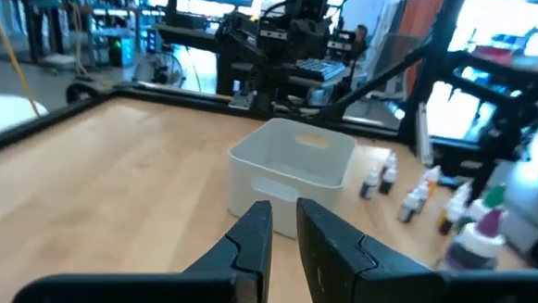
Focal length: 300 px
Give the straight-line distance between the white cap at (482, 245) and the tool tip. approximately 22.6 cm
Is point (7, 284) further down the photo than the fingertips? yes
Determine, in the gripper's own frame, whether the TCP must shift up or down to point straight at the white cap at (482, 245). down
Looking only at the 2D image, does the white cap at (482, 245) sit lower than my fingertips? yes
